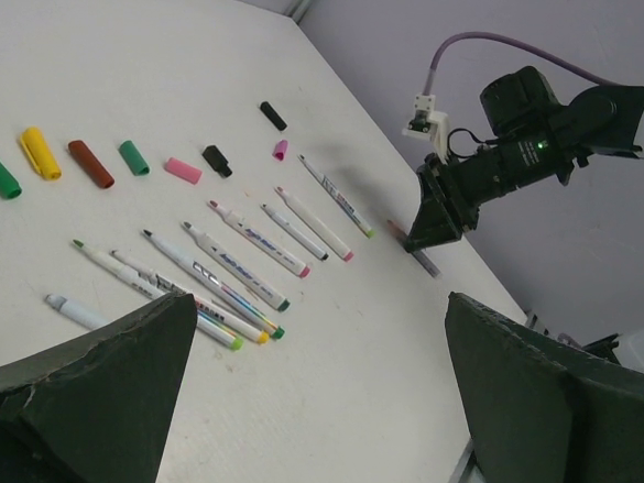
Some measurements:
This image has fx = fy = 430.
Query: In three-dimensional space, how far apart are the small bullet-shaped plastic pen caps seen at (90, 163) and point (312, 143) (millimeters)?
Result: 318 millimetres
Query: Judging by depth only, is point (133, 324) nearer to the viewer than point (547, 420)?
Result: no
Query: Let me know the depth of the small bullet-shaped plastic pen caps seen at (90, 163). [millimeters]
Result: 327 millimetres
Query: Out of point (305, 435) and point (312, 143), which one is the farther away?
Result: point (312, 143)
